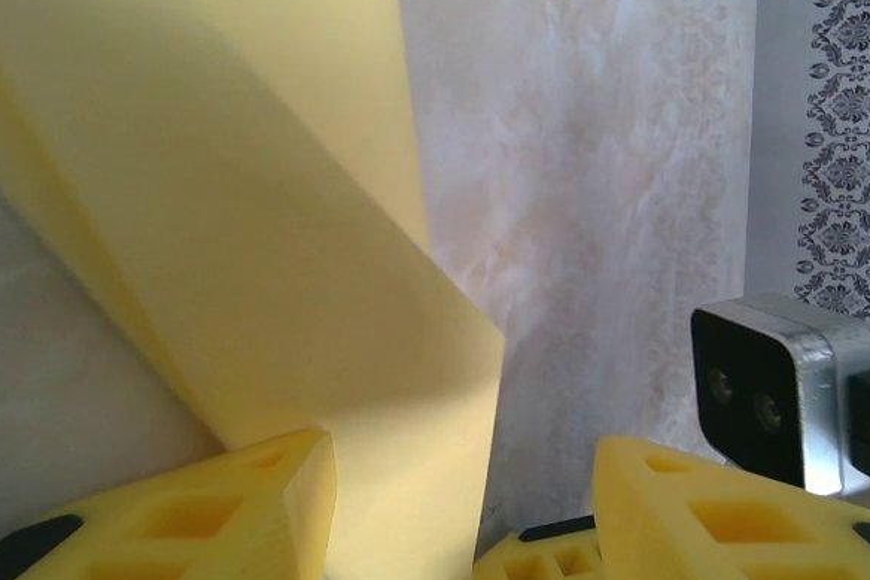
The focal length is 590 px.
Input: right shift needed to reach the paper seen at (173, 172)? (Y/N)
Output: N.
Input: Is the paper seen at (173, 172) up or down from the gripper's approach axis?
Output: Up.
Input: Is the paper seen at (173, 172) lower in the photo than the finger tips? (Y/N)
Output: N.
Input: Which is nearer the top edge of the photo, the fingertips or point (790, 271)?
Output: Point (790, 271).
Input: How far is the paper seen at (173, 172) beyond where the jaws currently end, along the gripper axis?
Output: 0.7 cm.
